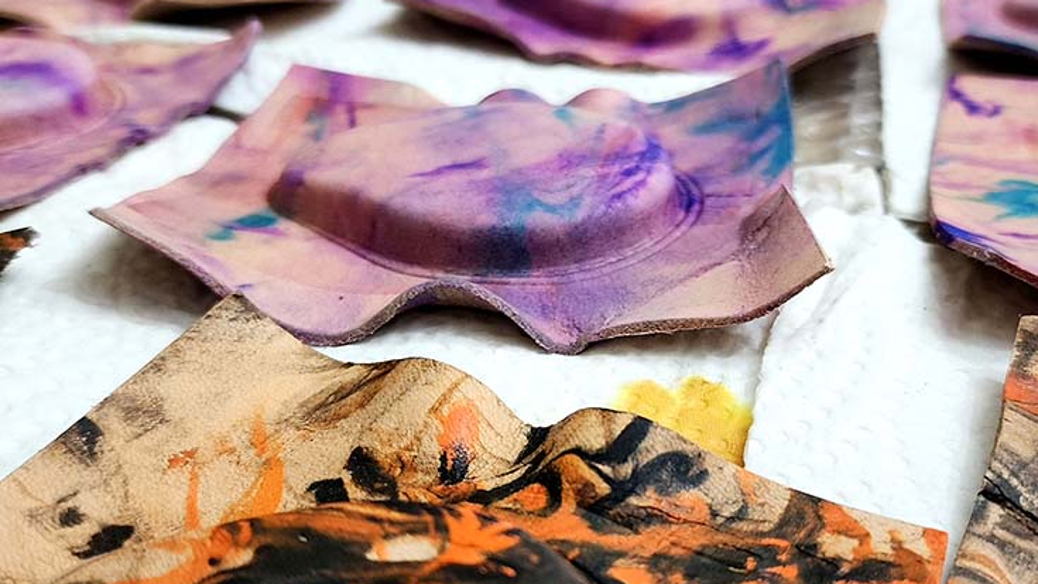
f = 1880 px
Q1. longest dimension the cut leather shape located at (496, 207)
Round it. Say it as you would aloud.
A1. thirteen centimetres

Q2. How far back from the lens is the cut leather shape located at (496, 207)? Round it. Say it as you would aloud.
A2. thirty-six centimetres

